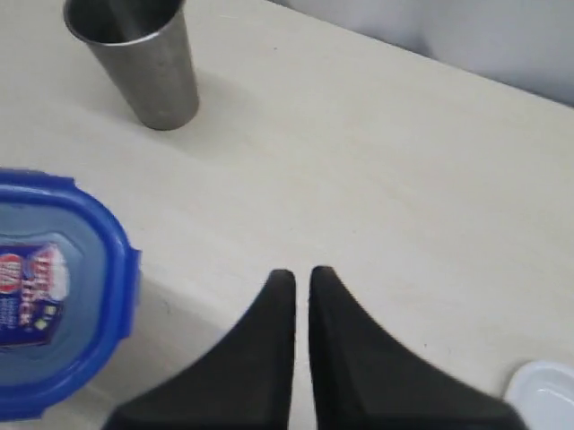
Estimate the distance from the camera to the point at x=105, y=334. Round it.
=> 0.17m
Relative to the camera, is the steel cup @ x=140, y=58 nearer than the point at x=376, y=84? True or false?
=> True
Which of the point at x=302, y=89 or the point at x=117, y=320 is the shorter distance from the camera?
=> The point at x=117, y=320
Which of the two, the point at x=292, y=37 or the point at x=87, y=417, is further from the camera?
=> The point at x=292, y=37
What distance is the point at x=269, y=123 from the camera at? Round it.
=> 0.42m
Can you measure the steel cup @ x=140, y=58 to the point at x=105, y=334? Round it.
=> 0.23m
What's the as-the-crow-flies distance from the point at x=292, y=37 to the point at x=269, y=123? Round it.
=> 0.12m
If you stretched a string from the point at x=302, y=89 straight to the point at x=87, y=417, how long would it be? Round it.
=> 0.33m
